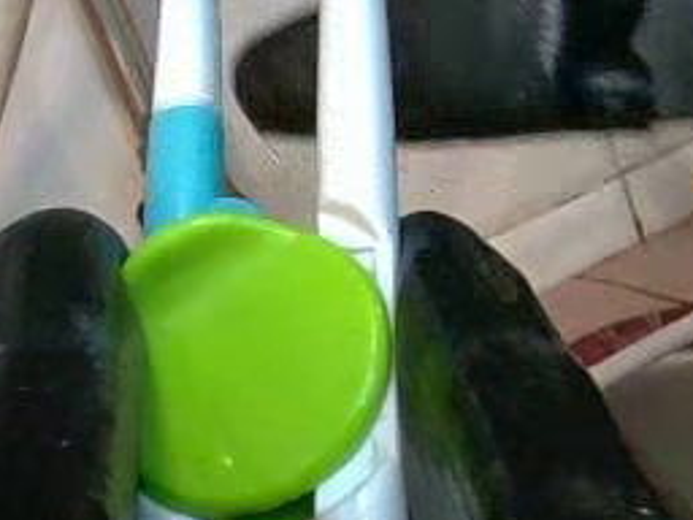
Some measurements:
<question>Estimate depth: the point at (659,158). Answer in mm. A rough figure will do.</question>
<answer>568 millimetres</answer>
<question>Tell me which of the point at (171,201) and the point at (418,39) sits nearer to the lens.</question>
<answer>the point at (171,201)</answer>
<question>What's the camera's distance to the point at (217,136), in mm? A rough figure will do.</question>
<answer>112 millimetres</answer>
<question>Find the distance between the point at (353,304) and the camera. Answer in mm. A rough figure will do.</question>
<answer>95 millimetres</answer>
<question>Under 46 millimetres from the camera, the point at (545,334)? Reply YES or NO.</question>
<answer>NO</answer>
